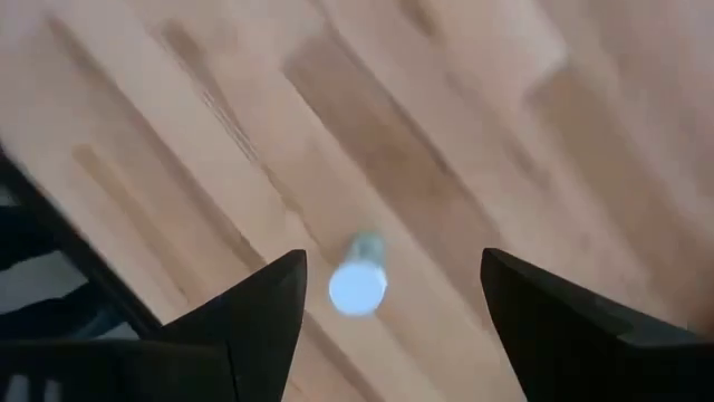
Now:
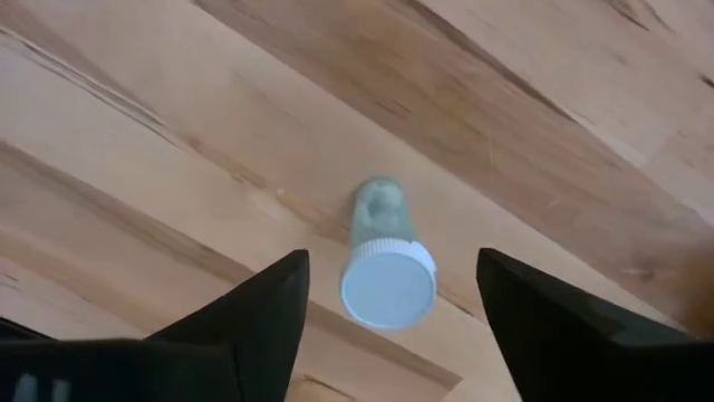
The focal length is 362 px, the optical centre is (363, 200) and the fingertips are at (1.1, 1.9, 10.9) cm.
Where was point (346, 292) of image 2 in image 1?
[331, 289]
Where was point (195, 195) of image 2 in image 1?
[254, 204]
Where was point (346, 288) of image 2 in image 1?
[332, 287]
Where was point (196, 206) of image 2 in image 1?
[251, 210]
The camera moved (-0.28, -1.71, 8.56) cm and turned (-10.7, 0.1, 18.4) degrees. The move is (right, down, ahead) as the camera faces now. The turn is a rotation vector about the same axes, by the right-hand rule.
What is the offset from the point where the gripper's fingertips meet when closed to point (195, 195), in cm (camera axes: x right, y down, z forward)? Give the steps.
Same point in image 1: (254, 204)
Lens distortion: small
Without the rotation = (254, 204) rotated by (10.7, -0.1, -18.4) degrees = (249, 172)
Parallax in x = 249 - 195 = 54 px
Pixels from centre = 249 - 363 = -114 px
Depth = (focal length · move right - pixels from centre · move ahead) / parallax = (362 · (-0.28) - (-114) · 8.56) / 54 = (-101.36 - (-975.84)) / 54 = 874.48 / 54 = 16.2 cm
Right of the camera = (x - centre x) · depth / focal length = (195 - 363) · 16.2 / 362 = -7.5 cm
Down from the camera = (y - centre y) · depth / focal length = (195 - 200) · 16.2 / 362 = -0.2 cm
Offset = (right, down, depth) - fingertips = (-7.5, -0.2, 16.2) - (1.1, 1.9, 10.9) = (-8.6, -2.1, 5.3) cm
If I closed now, would that point be between the fingertips? no
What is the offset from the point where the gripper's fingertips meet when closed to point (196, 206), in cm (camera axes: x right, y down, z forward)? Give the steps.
Same point in image 1: (251, 210)
Lens distortion: small
Without the rotation = (251, 210) rotated by (10.7, -0.1, -18.4) degrees = (248, 178)
Parallax in x = 248 - 196 = 52 px
Pixels from centre = 248 - 363 = -115 px
Depth = (focal length · move right - pixels from centre · move ahead) / parallax = (362 · (-0.28) - (-115) · 8.56) / 52 = (-101.36 - (-984.4)) / 52 = 883.04 / 52 = 17.0 cm
Right of the camera = (x - centre x) · depth / focal length = (196 - 363) · 17.0 / 362 = -7.8 cm
Down from the camera = (y - centre y) · depth / focal length = (206 - 200) · 17.0 / 362 = 0.3 cm
Offset = (right, down, depth) - fingertips = (-7.8, 0.3, 17.0) - (1.1, 1.9, 10.9) = (-8.9, -1.6, 6.1) cm
If I closed now, would that point be between the fingertips? no
